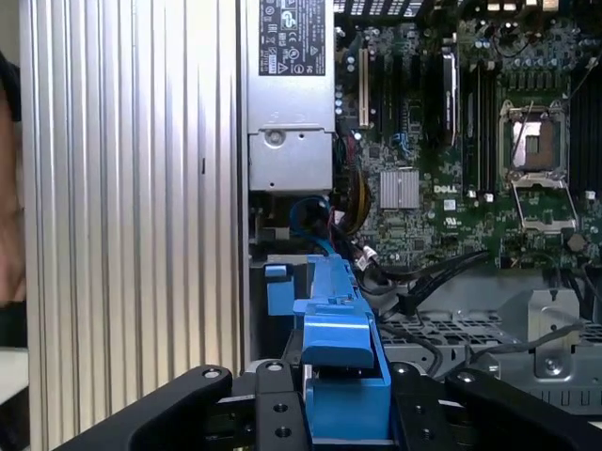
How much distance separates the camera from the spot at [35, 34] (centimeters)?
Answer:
44.1 centimeters
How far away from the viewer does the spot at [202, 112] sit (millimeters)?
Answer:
446 millimeters
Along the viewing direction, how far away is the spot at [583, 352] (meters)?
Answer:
0.348 meters
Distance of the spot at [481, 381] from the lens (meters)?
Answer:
0.108 meters
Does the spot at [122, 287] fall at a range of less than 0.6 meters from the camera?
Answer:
yes
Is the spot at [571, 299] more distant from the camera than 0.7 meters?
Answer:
no
